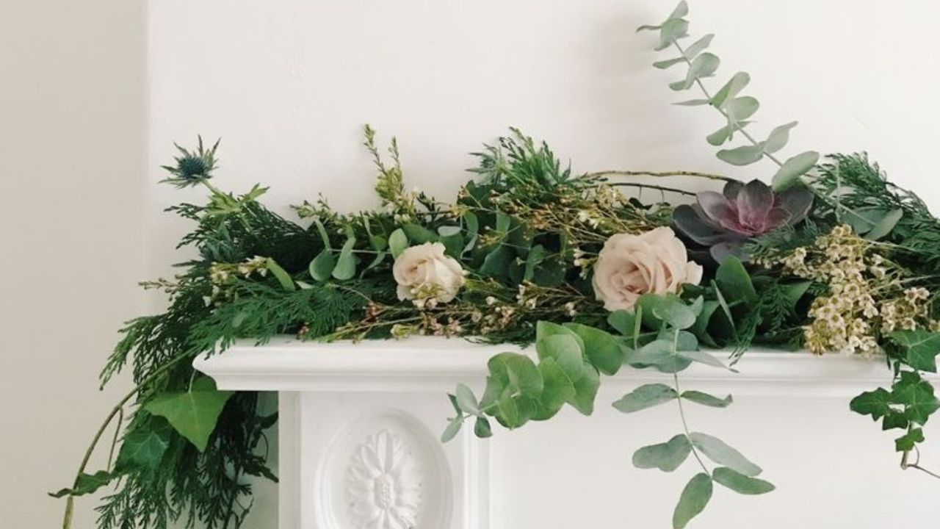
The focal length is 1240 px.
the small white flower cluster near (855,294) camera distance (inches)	35
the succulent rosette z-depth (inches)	37
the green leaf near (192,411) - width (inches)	3
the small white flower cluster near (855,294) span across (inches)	3
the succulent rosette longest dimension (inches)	4
